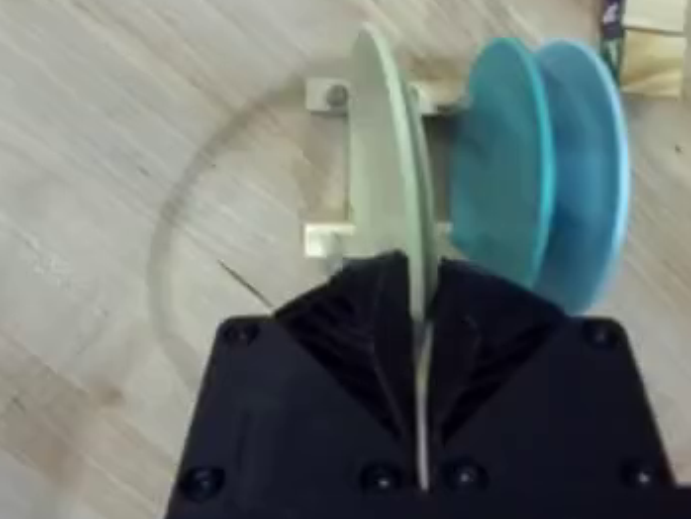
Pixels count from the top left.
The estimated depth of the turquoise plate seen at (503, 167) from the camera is 28 centimeters.
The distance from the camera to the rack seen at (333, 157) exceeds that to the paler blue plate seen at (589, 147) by 10 centimeters.
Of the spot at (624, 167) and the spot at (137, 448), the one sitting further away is the spot at (137, 448).
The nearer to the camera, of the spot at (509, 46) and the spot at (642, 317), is the spot at (509, 46).
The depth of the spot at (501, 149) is 28 centimeters.
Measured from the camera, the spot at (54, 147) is 34 centimeters away.
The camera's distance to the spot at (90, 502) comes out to 38 centimeters.
